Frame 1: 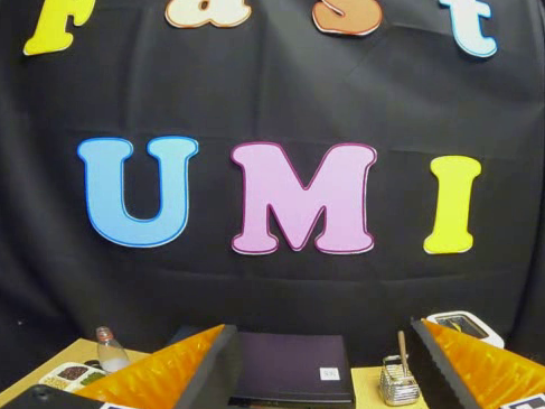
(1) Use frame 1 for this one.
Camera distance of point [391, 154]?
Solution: Looks like 87.5 cm.
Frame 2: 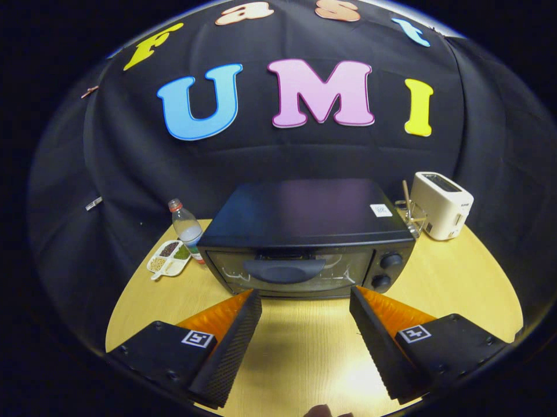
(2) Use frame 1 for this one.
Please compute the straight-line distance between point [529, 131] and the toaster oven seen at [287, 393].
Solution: I get 101.8 cm.
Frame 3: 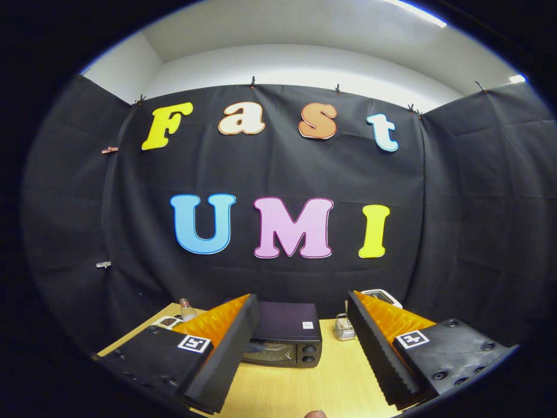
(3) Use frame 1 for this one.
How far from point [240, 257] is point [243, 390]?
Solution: About 46.1 cm, straight-line.
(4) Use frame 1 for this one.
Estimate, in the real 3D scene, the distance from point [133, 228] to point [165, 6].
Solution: That's roughly 69.7 cm.
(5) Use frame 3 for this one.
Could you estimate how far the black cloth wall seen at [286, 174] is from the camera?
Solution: Close to 86.0 cm.
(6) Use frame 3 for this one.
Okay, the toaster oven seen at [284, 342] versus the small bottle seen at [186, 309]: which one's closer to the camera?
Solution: The toaster oven is closer.
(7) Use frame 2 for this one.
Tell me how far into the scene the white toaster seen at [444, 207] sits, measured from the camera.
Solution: Maybe 36.7 cm.
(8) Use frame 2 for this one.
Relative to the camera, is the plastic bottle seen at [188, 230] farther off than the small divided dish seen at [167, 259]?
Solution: No
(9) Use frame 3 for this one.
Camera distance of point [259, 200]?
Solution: 85.8 cm.
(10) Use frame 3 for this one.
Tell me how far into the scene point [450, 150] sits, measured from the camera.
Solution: Point [450, 150] sits about 67.6 cm away.
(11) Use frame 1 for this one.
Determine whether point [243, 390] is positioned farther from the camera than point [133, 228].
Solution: No
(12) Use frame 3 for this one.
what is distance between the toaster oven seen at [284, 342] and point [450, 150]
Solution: They're about 126.9 cm apart.
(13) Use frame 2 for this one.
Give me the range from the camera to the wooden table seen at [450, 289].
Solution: About 25.0 cm from the camera.
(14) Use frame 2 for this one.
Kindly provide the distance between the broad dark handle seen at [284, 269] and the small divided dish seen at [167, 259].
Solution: I'd say 45.6 cm.
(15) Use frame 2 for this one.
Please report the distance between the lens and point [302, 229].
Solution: 27.9 cm from the camera.
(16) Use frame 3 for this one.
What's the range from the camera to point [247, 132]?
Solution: Point [247, 132] sits about 85.8 cm away.
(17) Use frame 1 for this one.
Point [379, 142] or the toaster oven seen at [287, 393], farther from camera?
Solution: Probably point [379, 142].
